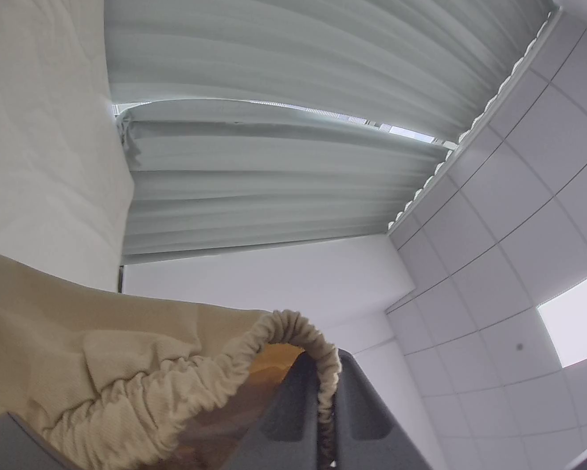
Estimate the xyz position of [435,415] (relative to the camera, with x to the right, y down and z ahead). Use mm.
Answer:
(1785, 2401, 2184)

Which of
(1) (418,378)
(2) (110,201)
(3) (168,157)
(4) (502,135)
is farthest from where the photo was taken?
(1) (418,378)

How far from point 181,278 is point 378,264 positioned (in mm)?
2042

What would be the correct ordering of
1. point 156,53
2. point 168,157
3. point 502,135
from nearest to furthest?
point 156,53
point 168,157
point 502,135

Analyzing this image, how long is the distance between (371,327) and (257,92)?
2.822m

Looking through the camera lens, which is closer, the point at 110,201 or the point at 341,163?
the point at 110,201

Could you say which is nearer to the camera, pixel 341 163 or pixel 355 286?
pixel 341 163

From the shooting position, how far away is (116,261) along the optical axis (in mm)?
973

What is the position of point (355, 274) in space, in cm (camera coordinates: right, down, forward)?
(65.6, 42.0, 238.1)

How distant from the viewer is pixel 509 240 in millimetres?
1416

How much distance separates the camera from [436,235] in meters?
2.143

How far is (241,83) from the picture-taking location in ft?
3.272

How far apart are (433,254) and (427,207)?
520mm

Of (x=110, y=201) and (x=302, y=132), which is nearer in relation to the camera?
(x=110, y=201)

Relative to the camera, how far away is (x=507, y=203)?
139.8cm

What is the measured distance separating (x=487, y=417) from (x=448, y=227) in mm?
2191

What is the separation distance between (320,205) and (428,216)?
1241 mm

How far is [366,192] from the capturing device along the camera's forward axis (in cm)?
196.5

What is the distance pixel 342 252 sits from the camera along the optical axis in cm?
246.6

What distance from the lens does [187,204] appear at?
1545 mm

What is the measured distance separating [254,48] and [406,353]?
137.01 inches

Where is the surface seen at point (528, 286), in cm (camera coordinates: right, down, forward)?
(190.1, 43.9, 127.4)

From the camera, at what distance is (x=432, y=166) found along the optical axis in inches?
74.79
